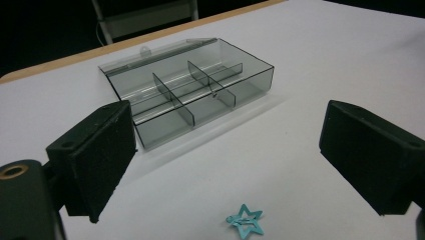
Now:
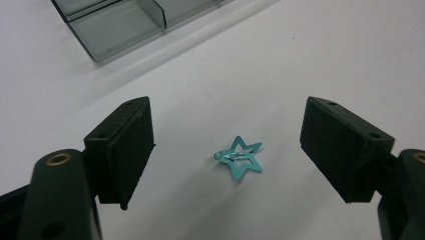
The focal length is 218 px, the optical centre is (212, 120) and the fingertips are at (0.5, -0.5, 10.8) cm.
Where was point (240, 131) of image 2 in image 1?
[246, 202]
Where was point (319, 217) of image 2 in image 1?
out of view
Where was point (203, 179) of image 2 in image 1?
[217, 238]
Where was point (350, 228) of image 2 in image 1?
out of view
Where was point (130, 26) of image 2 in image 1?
[170, 124]
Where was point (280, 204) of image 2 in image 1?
out of view
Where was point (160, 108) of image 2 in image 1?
[187, 183]
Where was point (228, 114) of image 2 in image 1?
[237, 188]
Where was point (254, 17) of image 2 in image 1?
[257, 118]
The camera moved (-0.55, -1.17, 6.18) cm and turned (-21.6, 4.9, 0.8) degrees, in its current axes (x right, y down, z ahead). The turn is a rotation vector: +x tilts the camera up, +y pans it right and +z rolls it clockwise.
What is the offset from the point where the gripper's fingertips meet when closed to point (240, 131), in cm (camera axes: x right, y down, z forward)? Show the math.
In image 1: (246, 202)
Lens distortion: small
Without the rotation = (246, 202) rotated by (21.6, -4.9, -0.8) degrees = (226, 116)
Disparity in y = 116 - 131 = -15 px
Pixels from centre = 116 - 120 = -4 px
Depth = (focal length × move down - pixels from centre × move ahead) / disparity = (218 × (-1.17) - (-4) × 6.18) / (-15) = (-255.06 - (-24.72)) / (-15) = -230.34 / (-15) = 15.4 cm
Right of the camera = (x - centre x) × depth / focal length = (240 - 212) × 15.4 / 218 = 2.0 cm
Down from the camera = (y - centre y) × depth / focal length = (131 - 120) × 15.4 / 218 = 0.8 cm
Offset = (right, down, depth) - fingertips = (2.0, 0.8, 15.4) - (0.5, -0.5, 10.8) = (1.5, 1.3, 4.6) cm
If I closed now, would that point be between the fingertips? no
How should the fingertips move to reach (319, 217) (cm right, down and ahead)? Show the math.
In image 1: out of view, so can't triangulate
Estimated depth ≈ 12.2 cm
Right of the camera = (x - centre x) × depth / focal length = (319 - 212) × 12.2 / 218 = 6.0 cm
Down from the camera = (y - centre y) × depth / focal length = (217 - 120) × 12.2 / 218 = 5.4 cm
Offset = (right, down, depth) - fingertips = (6.0, 5.4, 12.2) - (0.5, -0.5, 10.8) = (5.5, 5.9, 1.4) cm
If I closed now, would that point be between the fingertips? no
